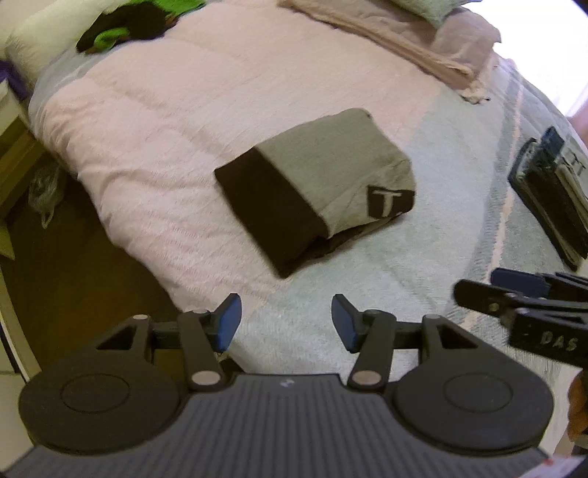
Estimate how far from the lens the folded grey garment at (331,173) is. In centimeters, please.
Depth: 37.9 cm.
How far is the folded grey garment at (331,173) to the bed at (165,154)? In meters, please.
About 0.304 m apart.
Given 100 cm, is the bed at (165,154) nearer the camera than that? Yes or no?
Yes
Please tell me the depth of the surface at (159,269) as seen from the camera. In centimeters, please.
The camera is 36.8 cm from the surface at (159,269).
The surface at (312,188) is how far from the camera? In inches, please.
14.4 in or so.
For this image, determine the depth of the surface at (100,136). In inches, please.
About 17.8 in.
